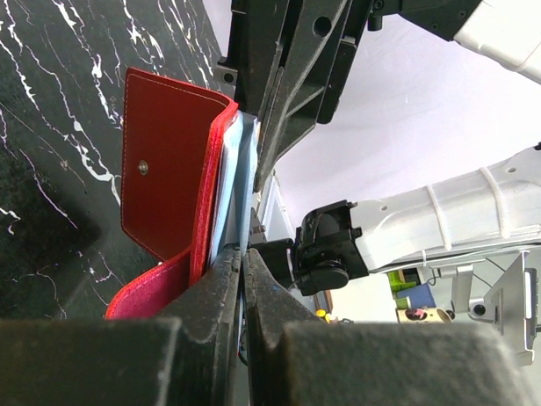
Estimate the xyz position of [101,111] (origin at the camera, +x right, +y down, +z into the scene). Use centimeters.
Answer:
(-12.1, -6.6, 26.4)

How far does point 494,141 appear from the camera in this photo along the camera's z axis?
64.3 centimetres

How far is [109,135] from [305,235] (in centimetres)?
25.0

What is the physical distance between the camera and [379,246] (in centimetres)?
40.1

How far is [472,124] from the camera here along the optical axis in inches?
24.91

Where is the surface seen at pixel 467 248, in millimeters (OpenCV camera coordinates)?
(366, 84, 725)

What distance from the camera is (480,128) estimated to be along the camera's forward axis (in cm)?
63.5

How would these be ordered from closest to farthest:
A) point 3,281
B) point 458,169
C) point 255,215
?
point 3,281 → point 255,215 → point 458,169

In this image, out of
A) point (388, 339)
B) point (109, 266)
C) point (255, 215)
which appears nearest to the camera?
point (388, 339)

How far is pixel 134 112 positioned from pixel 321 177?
0.58 metres

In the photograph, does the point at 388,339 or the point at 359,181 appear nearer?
the point at 388,339

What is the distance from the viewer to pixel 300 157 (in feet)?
2.33

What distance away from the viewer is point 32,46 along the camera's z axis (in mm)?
213

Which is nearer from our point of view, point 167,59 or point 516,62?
point 516,62

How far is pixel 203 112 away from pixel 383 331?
13.4cm

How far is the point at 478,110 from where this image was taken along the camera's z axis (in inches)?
24.38

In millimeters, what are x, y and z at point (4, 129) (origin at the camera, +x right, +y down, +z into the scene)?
(-135, -37, 184)

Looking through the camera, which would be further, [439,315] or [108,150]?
[439,315]

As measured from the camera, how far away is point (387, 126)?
65.3 cm

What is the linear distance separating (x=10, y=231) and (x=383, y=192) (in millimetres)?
649

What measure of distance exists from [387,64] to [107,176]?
488 millimetres

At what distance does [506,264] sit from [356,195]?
0.39 meters

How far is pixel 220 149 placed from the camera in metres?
0.11
